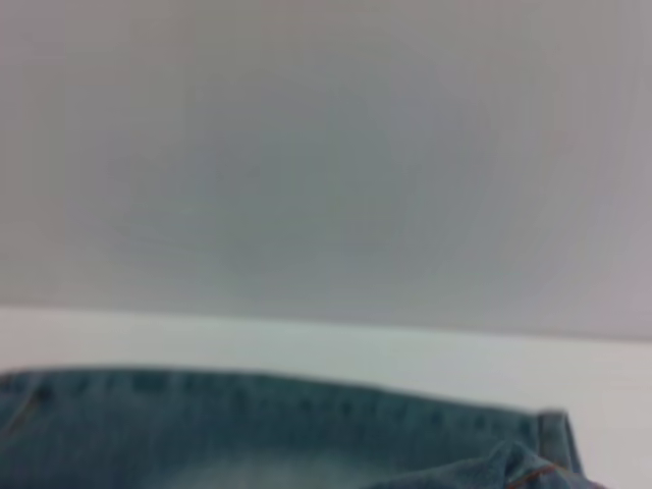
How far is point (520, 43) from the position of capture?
1.154 ft

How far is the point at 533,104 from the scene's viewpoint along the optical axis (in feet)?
1.225

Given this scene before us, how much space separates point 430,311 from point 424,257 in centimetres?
5.7

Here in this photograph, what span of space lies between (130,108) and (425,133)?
0.197m

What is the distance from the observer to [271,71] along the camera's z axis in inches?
15.14

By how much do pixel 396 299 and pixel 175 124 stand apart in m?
0.214

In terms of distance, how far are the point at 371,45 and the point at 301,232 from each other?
154 millimetres

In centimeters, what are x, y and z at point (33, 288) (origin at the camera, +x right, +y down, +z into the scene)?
(-26.4, 3.8, 54.8)

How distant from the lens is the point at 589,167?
394 millimetres

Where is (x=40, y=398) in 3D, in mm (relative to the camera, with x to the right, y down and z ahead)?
(-212, 111, 451)

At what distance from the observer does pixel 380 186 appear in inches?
16.78

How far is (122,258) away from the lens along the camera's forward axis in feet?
1.670

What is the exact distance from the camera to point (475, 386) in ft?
1.460

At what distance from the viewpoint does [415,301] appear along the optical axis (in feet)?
1.613

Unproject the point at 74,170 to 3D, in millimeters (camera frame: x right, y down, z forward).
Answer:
(-191, -56, 460)

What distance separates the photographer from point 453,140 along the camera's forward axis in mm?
396

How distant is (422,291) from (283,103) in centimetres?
18.5

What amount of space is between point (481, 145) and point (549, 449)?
0.197 meters
